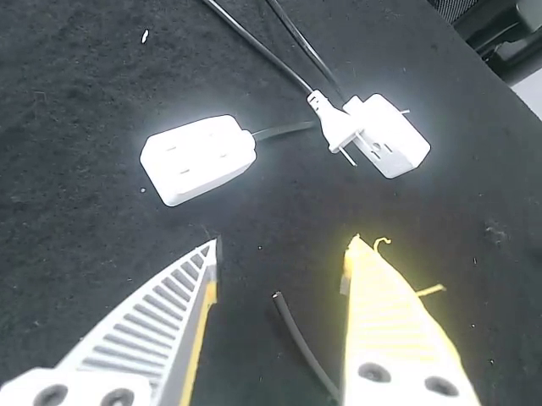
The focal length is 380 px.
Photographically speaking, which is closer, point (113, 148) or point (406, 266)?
point (113, 148)

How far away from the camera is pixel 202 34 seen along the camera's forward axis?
23.0 centimetres

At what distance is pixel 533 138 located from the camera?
345mm

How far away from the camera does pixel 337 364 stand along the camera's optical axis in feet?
0.62

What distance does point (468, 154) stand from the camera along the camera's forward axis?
0.973 ft

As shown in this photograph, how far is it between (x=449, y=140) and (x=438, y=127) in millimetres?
13

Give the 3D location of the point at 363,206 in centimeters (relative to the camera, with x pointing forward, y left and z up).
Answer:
(23.3, -6.2, -0.6)

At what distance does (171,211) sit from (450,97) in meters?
0.25

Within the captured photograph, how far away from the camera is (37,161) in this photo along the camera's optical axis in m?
0.17

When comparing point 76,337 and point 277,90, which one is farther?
point 277,90

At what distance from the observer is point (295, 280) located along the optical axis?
0.644 ft

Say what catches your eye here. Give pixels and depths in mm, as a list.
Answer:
- loose two-prong plug (334, 127): 227 mm
- white outlet block (199, 157): 178 mm

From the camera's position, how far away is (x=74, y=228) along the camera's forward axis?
0.536ft

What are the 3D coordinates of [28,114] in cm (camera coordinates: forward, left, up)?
(17.2, 10.4, 3.7)

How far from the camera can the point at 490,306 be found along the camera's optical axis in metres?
0.25

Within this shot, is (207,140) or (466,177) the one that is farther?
(466,177)

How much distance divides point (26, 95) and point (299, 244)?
0.15m

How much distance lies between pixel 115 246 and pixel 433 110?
25.2cm
